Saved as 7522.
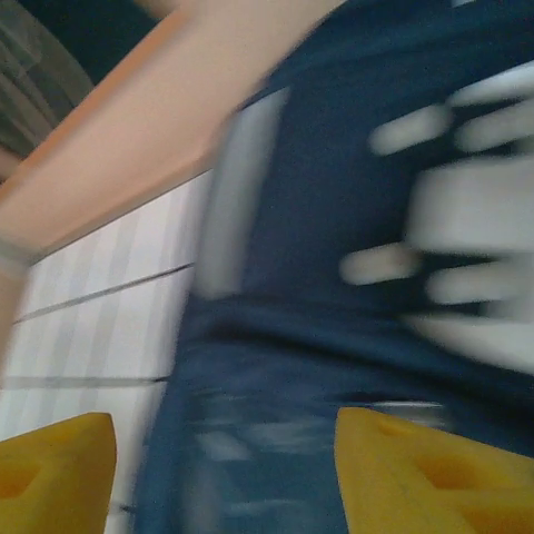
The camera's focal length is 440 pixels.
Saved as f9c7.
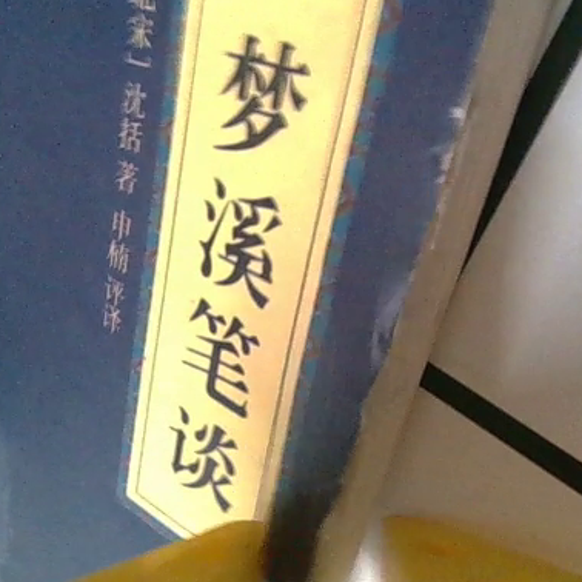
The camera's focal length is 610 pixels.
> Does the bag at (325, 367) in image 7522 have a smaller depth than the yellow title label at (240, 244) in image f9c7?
no
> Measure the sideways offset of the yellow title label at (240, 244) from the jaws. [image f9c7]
11 mm left
